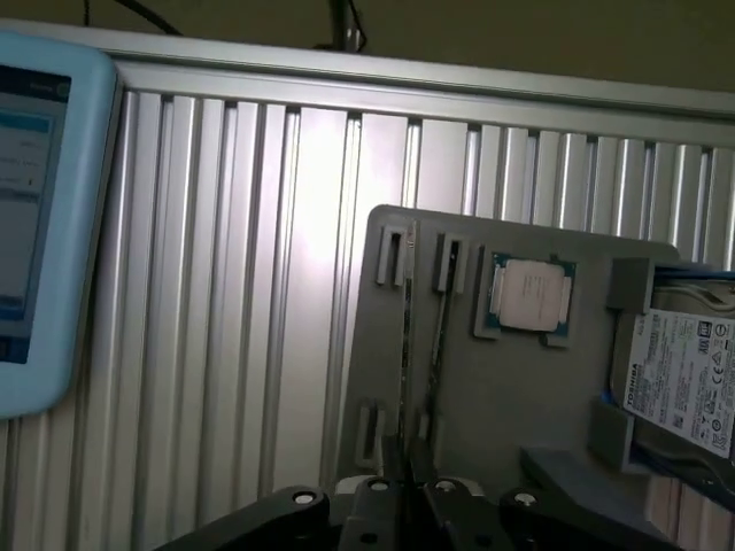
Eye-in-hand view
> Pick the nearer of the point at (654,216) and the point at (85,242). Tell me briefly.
That's the point at (85,242).
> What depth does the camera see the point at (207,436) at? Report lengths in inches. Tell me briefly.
11.5 inches.
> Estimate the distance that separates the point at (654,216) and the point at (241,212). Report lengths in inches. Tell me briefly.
Around 10.8 inches.
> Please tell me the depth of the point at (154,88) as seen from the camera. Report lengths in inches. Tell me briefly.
Approximately 11.3 inches.
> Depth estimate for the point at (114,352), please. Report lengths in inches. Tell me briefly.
11.3 inches.
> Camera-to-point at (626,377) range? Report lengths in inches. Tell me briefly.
Roughly 10.7 inches from the viewpoint.
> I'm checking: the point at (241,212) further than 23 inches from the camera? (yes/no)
No
